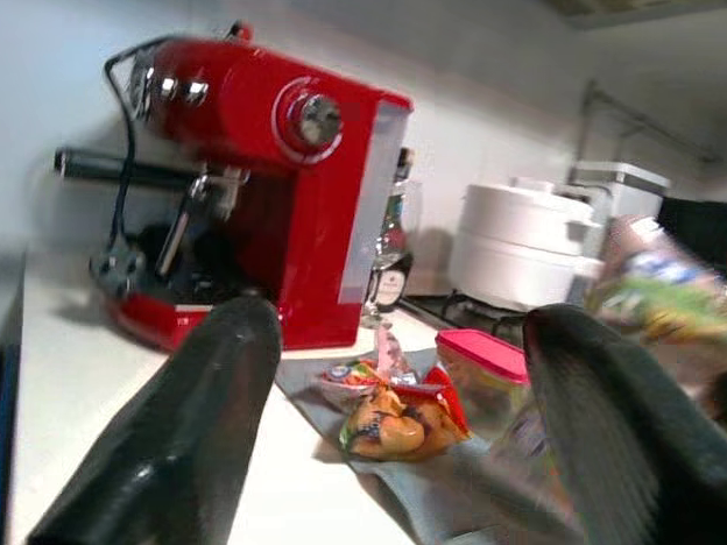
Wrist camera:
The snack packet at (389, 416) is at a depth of 12.7 in.
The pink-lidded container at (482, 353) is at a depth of 15.6 in.
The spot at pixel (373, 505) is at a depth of 11.0 in.
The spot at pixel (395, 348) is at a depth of 16.5 in.
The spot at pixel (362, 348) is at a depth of 21.5 in.
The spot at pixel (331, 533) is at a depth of 9.8 in.
